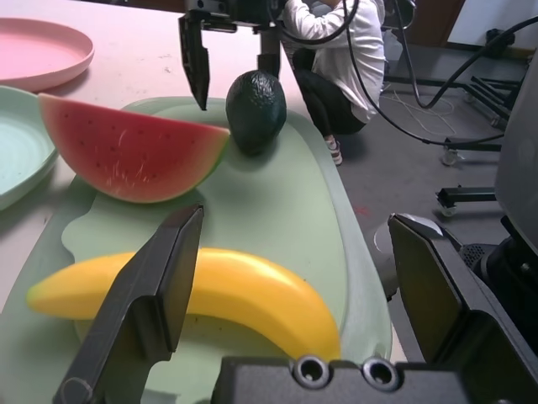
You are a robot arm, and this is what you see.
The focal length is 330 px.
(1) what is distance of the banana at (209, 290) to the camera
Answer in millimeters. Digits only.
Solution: 159
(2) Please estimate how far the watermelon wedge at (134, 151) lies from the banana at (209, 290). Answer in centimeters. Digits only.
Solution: 10.3
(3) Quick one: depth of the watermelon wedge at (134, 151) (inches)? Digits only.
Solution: 8.1
